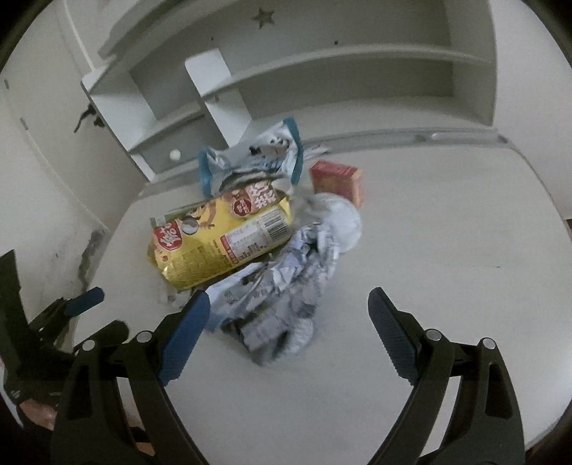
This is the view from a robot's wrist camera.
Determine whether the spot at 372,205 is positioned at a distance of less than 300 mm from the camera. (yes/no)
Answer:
yes
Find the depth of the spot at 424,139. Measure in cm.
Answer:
Somewhere near 23.3 cm.
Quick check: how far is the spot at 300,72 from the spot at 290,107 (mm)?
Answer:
About 80 mm, straight-line.
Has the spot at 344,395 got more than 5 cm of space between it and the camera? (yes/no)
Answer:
yes
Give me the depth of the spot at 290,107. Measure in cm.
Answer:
Around 39.6 cm.
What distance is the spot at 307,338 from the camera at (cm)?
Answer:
Close to 12.7 cm.
